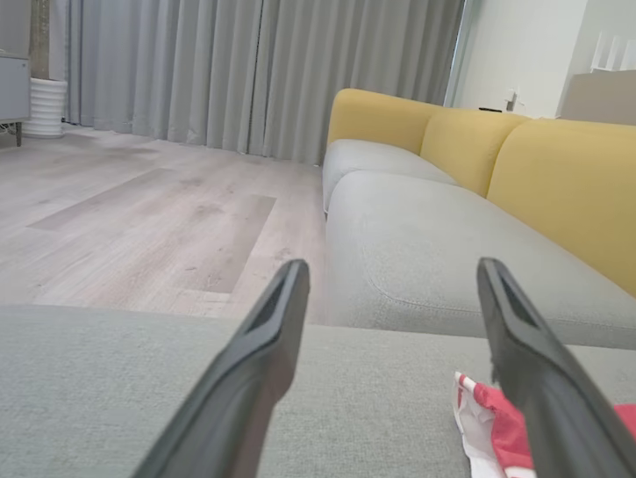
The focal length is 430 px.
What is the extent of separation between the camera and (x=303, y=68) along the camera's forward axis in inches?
136.58

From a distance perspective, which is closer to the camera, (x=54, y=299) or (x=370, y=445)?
(x=370, y=445)

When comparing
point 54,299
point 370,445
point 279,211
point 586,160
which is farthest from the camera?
point 279,211

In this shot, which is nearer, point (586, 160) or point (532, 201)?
point (586, 160)

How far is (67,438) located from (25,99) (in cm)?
283.5

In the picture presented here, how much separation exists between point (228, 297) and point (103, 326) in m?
0.872

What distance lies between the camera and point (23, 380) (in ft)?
1.061

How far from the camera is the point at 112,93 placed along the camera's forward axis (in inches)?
139.72

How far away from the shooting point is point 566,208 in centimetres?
108.0

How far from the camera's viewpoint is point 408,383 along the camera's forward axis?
0.350 meters

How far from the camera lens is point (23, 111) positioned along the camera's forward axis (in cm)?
255.8

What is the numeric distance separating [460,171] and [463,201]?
0.695 metres

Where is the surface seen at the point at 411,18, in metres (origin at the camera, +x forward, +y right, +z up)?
(3.334, 0.745, 1.764)

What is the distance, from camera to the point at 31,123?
285.6cm

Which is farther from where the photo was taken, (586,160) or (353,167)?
(353,167)

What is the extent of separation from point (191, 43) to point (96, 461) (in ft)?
12.008

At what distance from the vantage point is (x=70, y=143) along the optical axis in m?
2.928

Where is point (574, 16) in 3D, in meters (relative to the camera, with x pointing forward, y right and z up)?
(1.675, 1.096, 0.967)

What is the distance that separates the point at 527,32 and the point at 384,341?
91.21 inches

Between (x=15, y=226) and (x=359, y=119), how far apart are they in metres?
1.913

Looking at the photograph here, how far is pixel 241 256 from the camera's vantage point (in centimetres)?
157.0

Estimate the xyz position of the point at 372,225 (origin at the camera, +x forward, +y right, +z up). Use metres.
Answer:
(0.923, 0.118, 0.030)

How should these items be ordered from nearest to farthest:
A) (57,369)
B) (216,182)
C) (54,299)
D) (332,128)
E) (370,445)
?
1. (370,445)
2. (57,369)
3. (54,299)
4. (216,182)
5. (332,128)
